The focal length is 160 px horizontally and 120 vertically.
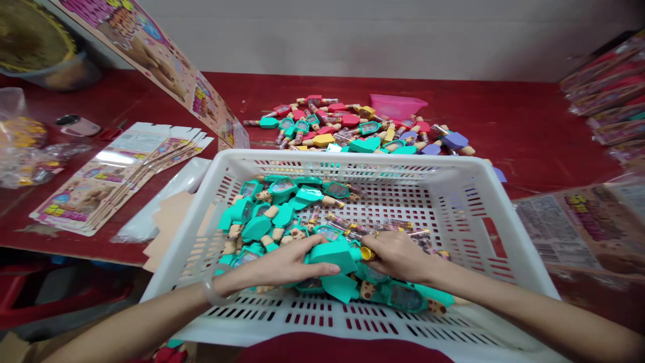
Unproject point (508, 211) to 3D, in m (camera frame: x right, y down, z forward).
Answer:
(0.341, 0.069, 0.283)

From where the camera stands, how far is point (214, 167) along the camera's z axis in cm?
35.3

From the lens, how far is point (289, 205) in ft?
1.469

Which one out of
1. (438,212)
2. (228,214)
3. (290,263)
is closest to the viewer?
(290,263)

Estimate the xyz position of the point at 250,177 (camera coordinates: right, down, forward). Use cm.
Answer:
(-20.4, -1.8, 48.2)

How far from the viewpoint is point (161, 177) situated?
568 mm

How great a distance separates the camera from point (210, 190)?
1.109 feet

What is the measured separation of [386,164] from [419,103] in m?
0.441

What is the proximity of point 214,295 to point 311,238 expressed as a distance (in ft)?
0.489

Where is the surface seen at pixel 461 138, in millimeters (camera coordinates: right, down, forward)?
(488, -194, 542)

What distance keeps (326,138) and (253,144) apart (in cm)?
28.8

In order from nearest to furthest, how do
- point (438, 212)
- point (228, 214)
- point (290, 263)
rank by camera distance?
point (290, 263), point (228, 214), point (438, 212)

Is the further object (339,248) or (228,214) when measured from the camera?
(228,214)

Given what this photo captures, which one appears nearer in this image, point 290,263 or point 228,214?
point 290,263

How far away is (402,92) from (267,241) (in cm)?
96.2

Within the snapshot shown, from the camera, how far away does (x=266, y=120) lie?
0.637 metres

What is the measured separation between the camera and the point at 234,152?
1.232ft

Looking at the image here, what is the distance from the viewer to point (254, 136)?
0.641 m

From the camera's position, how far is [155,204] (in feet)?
1.574

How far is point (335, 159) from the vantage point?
1.224 ft

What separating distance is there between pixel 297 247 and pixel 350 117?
0.638m

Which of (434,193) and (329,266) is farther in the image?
(434,193)

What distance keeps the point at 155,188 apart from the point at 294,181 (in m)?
0.506
